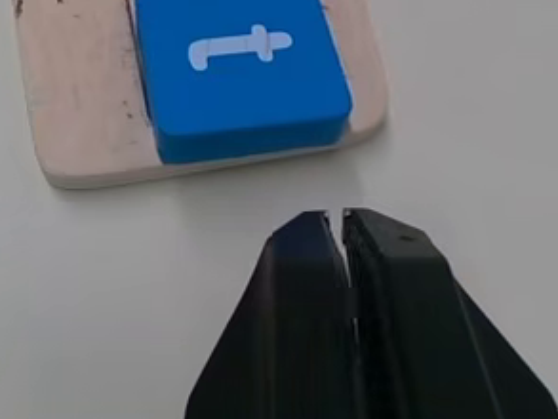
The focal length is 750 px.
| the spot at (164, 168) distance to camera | 12 centimetres |
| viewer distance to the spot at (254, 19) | 12 centimetres |
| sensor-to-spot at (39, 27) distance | 12 centimetres |
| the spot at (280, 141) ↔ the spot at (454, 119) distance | 4 centimetres |
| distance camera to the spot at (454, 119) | 14 centimetres |
